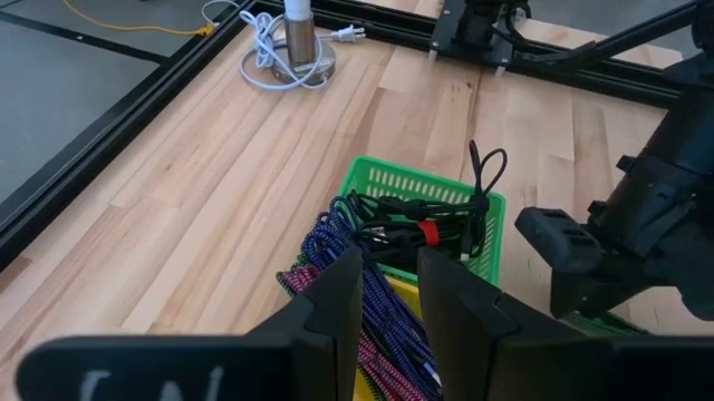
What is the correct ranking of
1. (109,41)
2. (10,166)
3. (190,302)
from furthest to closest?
1. (109,41)
2. (10,166)
3. (190,302)

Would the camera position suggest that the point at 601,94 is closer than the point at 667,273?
No

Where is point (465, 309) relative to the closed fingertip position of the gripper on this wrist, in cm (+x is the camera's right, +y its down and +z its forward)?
(1.1, 0.2, -3.9)

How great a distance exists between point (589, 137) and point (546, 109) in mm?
70

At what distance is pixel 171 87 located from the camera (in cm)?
47.5

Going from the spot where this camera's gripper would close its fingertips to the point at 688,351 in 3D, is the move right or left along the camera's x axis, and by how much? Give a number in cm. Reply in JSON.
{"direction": "right", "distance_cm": 2.2}

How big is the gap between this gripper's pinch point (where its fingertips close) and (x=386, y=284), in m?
0.179

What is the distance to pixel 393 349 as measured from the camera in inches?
10.35

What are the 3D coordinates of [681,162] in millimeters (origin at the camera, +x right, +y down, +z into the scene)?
(207, -27, 230)

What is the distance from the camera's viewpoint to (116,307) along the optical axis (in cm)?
31.6

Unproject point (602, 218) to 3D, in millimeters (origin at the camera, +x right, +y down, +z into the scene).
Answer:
(187, 12, 275)

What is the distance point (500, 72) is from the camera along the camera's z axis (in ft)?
1.807

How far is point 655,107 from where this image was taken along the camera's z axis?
53.5 cm

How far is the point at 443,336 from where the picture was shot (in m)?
0.084

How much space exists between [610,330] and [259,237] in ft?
1.134

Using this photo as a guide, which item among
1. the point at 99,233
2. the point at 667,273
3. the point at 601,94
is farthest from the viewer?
the point at 601,94

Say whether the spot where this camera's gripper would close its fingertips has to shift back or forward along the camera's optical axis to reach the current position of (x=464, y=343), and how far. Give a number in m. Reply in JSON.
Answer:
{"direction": "back", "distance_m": 0.038}

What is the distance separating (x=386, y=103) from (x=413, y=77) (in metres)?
0.075

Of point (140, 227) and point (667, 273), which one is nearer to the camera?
point (667, 273)

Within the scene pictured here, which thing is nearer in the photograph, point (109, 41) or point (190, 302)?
point (190, 302)

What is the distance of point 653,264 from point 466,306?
26.1 cm

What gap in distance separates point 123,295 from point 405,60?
0.481m

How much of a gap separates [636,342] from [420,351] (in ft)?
0.821

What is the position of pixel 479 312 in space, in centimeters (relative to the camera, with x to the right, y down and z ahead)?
(2.2, 2.0, 6.7)

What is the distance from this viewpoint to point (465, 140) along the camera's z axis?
0.467 metres

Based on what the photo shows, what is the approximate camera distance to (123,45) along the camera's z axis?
1.934 meters

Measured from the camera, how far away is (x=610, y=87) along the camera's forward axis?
1.767 ft
